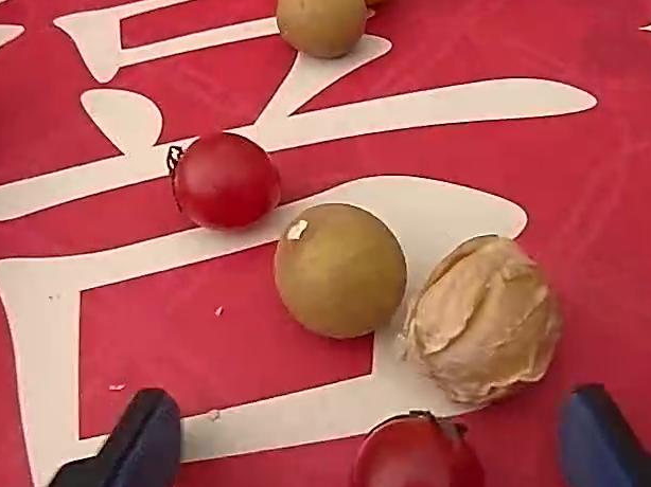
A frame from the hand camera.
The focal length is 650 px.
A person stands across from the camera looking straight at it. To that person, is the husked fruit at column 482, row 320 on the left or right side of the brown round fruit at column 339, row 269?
Left
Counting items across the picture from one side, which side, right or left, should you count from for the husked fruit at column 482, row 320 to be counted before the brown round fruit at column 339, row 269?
Right
